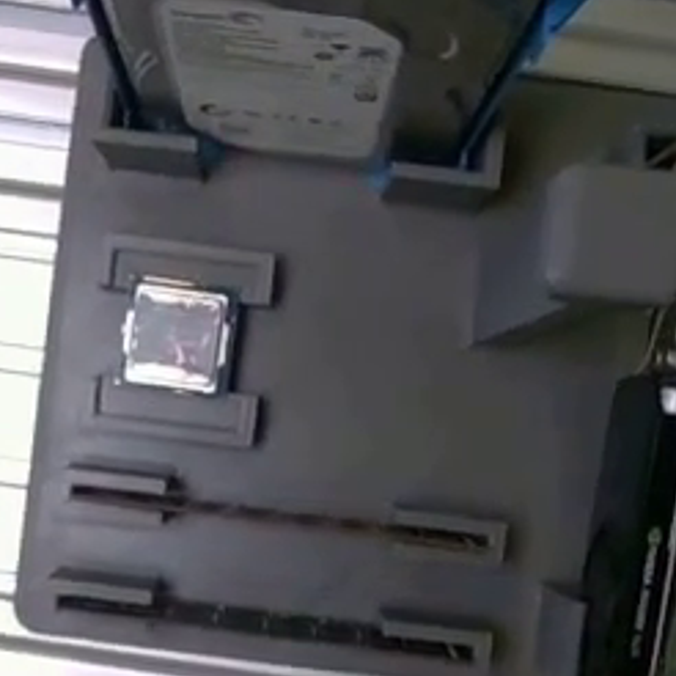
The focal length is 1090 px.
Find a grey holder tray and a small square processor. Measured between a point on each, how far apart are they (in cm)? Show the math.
Grey holder tray: at (372, 509), depth ≈ 36.8 cm
Small square processor: at (177, 339), depth ≈ 35.7 cm
Difference in the image plane ≈ 8.6 cm
Depth difference = 36.8 - 35.7 = 1.1 cm
Total distance = √(difference in the image plane² + depth difference²) = √(8.6² + 1.1²) = 8.7 cm
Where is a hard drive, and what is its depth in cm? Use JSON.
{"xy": [298, 9], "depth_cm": 24.6}
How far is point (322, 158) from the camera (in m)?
0.360
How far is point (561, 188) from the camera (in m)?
0.234
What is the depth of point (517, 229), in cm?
35.7
